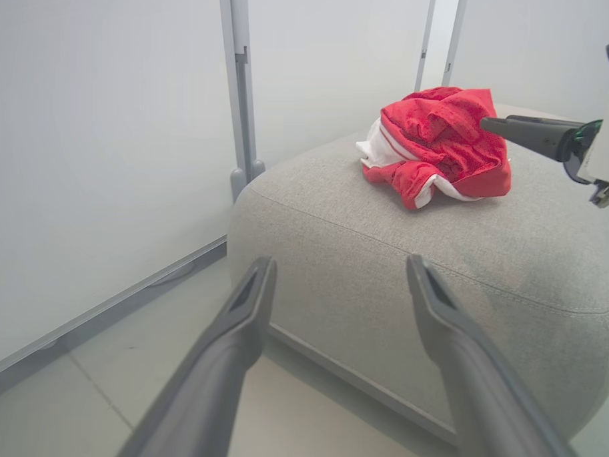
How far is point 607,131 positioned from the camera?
0.19 m

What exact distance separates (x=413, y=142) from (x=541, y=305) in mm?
238

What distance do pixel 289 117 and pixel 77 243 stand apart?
0.59 m

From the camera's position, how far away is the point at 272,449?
49.6 centimetres

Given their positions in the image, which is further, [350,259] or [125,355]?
[125,355]

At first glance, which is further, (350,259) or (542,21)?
(542,21)

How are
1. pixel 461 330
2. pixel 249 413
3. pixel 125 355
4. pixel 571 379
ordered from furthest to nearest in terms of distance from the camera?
pixel 125 355
pixel 249 413
pixel 571 379
pixel 461 330

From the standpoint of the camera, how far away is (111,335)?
2.298ft

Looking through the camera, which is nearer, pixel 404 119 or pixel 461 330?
pixel 461 330

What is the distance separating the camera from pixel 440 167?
395 millimetres

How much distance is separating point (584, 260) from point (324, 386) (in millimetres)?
459

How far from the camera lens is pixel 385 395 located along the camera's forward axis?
45.2 centimetres

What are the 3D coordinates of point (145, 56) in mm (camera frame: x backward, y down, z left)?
(-591, -292, 267)

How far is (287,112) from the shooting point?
36.07 inches

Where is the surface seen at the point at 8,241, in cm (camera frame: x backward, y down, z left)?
(-51.9, 2.0, 43.6)

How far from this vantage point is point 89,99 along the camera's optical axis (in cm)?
54.7

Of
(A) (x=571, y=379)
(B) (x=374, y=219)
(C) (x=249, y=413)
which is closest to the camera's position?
(A) (x=571, y=379)

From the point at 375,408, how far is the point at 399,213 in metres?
0.36

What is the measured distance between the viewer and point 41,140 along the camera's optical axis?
0.51 meters

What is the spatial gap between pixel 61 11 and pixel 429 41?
1356mm

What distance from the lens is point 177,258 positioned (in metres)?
0.79

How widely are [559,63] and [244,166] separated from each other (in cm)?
122.9

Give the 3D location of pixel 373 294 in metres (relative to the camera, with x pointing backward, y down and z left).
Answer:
(-0.391, 0.081, -0.085)
